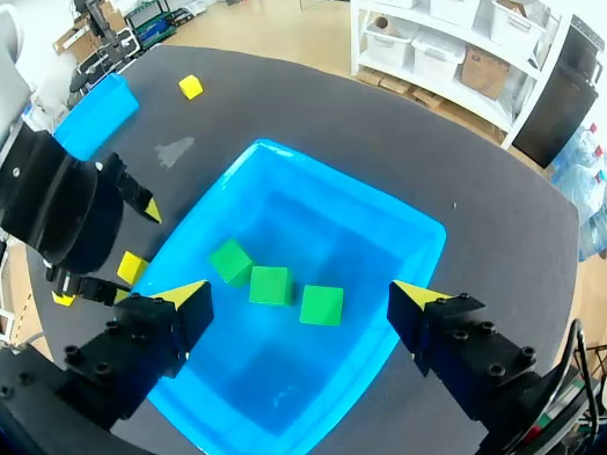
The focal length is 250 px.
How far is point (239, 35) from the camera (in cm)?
207.4
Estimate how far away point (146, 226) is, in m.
0.260
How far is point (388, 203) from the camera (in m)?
0.164
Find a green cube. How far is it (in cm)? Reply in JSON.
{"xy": [322, 300], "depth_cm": 16.9}
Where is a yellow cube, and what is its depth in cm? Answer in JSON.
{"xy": [191, 86], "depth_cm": 36.4}
